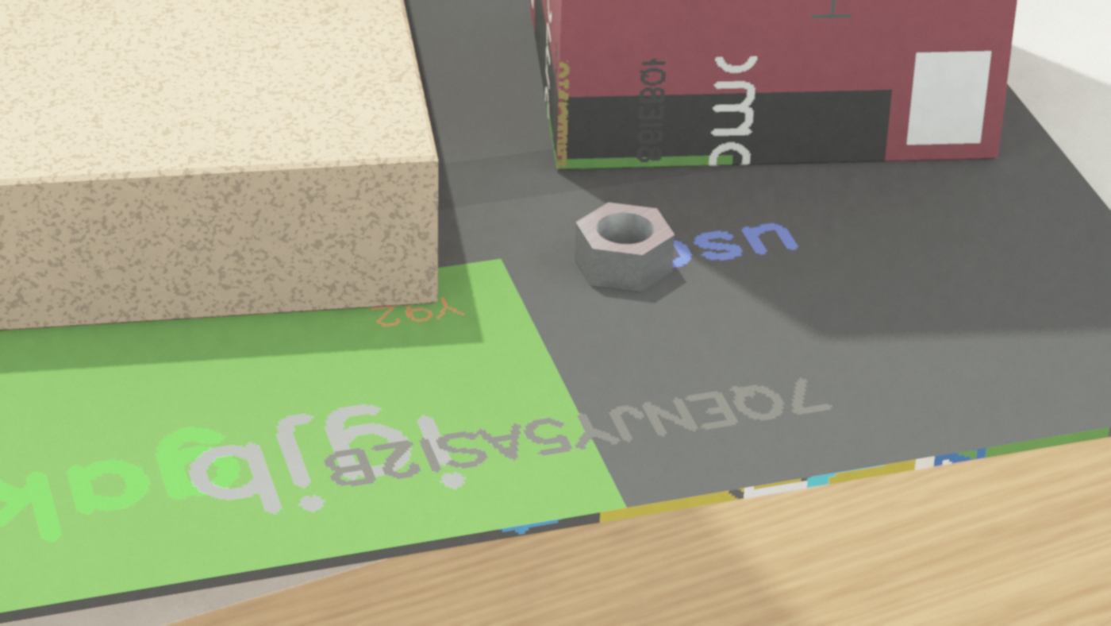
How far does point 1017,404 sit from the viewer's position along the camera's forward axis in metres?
0.537

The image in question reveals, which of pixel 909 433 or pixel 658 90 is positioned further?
pixel 658 90

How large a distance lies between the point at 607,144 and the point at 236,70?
77mm

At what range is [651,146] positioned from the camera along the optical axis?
0.595m

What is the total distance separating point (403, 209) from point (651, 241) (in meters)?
0.048

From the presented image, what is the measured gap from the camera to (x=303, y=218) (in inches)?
21.37

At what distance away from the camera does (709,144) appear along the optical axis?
59.6 cm

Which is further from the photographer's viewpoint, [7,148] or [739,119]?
[739,119]

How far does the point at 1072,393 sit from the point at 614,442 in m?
0.083

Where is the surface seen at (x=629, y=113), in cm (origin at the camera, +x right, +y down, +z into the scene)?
(1.4, -3.8, 59.0)

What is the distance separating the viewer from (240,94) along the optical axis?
556mm

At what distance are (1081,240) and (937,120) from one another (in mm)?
38

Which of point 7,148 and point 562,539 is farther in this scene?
point 562,539

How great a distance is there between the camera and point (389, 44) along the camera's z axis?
572 millimetres

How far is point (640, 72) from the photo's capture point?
585mm

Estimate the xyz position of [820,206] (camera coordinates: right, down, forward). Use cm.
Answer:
(5.1, -2.0, 58.9)

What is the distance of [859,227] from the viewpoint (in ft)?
1.912
